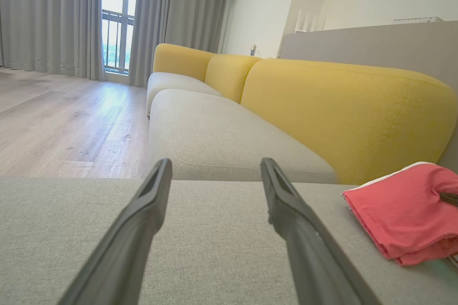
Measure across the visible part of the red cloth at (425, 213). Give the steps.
Real span ~ 13.2 cm
Edges: (407, 167), (443, 257)
Span in pixels = sqrt((443 - 407)**2 + (257 - 167)**2) = 97 px
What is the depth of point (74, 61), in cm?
312.1
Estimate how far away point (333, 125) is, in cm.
81.2
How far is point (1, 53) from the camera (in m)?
2.825
